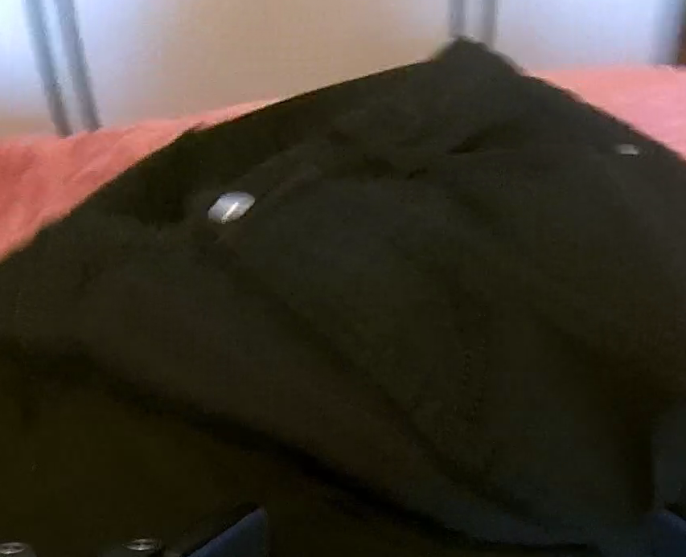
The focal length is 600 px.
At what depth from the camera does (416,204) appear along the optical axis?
0.250 m

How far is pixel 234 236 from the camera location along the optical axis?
252mm

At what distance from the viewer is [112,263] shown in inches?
9.45

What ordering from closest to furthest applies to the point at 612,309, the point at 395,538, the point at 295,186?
1. the point at 395,538
2. the point at 612,309
3. the point at 295,186

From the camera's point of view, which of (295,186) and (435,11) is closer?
(295,186)

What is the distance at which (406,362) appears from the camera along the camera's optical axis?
193 mm

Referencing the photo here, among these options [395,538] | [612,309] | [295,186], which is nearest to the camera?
[395,538]

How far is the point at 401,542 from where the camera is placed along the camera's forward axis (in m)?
0.155

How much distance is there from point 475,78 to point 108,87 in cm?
101.9

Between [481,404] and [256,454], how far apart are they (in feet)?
0.233

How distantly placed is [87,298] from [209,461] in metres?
0.089

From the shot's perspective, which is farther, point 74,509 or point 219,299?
point 219,299

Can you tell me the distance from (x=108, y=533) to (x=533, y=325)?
5.98 inches

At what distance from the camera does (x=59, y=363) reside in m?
0.209

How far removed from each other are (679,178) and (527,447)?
7.33 inches

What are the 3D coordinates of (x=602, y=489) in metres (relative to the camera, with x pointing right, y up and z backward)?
(0.073, -0.059, -0.153)

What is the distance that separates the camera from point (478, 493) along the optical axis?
0.529ft

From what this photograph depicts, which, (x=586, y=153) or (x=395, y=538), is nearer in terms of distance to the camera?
(x=395, y=538)

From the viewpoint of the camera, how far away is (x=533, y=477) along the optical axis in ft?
0.521

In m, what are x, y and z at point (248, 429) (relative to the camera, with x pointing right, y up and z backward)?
(-0.030, -0.046, -0.183)

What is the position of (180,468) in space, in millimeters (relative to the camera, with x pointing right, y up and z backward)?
(-53, -57, -180)

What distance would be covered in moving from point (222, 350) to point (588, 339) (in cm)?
12.3

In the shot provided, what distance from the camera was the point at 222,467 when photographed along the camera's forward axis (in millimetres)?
179
